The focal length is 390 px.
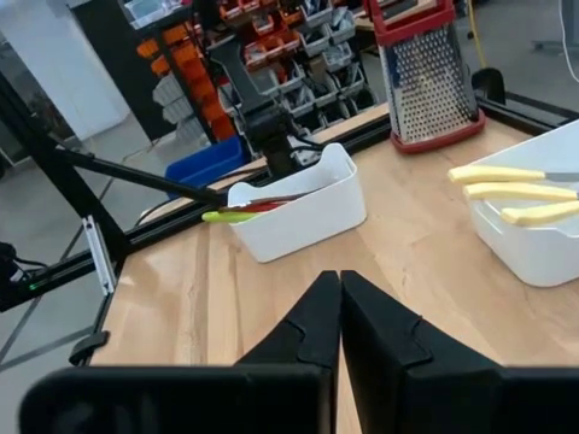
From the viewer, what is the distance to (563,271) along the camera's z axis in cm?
35.3

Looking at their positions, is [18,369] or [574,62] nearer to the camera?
[18,369]

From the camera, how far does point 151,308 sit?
1.984 feet

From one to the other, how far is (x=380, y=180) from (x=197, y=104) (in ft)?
6.96

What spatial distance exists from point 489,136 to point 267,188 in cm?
36.8

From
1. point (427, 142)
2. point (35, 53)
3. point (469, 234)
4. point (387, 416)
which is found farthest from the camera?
point (35, 53)

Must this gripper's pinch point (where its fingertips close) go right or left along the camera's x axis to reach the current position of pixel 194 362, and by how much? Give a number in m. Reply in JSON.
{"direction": "left", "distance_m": 0.128}

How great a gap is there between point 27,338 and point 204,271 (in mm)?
2403

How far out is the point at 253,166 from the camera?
89.3 centimetres

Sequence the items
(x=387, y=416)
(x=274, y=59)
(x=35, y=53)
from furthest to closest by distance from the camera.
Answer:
(x=35, y=53)
(x=274, y=59)
(x=387, y=416)

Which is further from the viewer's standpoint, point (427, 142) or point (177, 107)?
point (177, 107)

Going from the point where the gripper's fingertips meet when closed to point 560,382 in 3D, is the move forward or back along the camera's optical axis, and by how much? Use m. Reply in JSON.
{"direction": "back", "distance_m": 0.075}

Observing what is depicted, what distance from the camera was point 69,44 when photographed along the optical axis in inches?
167.91

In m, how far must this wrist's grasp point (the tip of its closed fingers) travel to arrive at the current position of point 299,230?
0.44

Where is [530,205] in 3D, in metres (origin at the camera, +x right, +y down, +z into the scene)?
(0.229, -0.011, 0.363)

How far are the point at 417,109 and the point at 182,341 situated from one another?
1.639 ft

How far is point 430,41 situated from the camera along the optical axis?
0.57 meters

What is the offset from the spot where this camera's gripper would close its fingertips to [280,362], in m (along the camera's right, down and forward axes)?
(-0.014, 0.003, -0.050)

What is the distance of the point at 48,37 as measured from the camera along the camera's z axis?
4.21 m

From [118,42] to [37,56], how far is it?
105.1 centimetres

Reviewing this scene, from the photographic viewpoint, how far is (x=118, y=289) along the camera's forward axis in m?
0.69

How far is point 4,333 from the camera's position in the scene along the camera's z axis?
100.63 inches

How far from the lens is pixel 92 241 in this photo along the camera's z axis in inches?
28.25

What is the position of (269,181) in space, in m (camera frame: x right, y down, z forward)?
(-0.039, -0.069, 0.763)

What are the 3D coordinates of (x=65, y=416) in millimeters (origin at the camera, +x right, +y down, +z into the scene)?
(-21, 19, 36)

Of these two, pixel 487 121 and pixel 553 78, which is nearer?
pixel 487 121

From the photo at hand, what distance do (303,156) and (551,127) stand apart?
0.41 m
